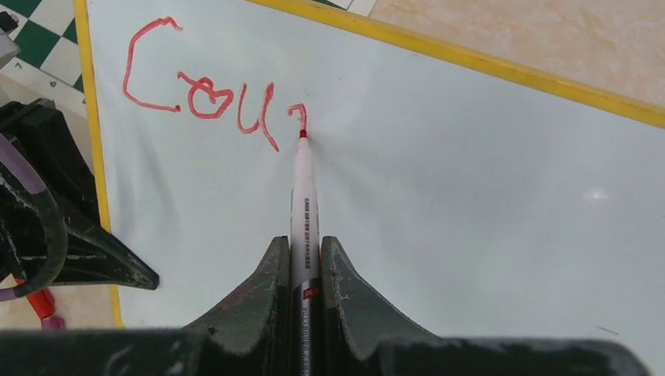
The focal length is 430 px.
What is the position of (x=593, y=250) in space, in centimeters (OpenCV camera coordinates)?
(11.4, 2.7, 19.1)

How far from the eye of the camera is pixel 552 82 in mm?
157

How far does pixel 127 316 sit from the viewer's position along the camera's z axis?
31.1 centimetres

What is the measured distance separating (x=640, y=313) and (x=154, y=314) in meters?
0.289

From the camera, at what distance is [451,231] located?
0.663ft

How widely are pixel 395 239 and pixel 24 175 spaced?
0.164 meters

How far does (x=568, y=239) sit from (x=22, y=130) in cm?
28.7

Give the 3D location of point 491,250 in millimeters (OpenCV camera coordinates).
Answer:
(74, 29, 203)

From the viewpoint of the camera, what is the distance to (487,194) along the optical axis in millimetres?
187

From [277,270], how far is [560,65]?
39.3 centimetres

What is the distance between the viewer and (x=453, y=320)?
236mm

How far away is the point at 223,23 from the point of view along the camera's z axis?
0.561 ft

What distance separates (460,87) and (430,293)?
0.372 feet

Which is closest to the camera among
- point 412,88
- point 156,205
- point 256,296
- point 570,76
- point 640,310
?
point 256,296

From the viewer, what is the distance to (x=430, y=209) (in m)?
0.198

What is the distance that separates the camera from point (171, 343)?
0.032 meters

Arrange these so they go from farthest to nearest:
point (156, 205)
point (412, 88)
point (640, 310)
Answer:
1. point (156, 205)
2. point (640, 310)
3. point (412, 88)

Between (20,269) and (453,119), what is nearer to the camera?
(453,119)

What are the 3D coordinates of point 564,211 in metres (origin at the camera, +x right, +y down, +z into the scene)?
(0.097, 0.010, 0.183)

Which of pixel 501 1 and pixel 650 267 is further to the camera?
pixel 501 1

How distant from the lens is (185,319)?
11.67 inches

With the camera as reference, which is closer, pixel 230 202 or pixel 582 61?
pixel 230 202

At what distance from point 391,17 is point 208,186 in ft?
0.882
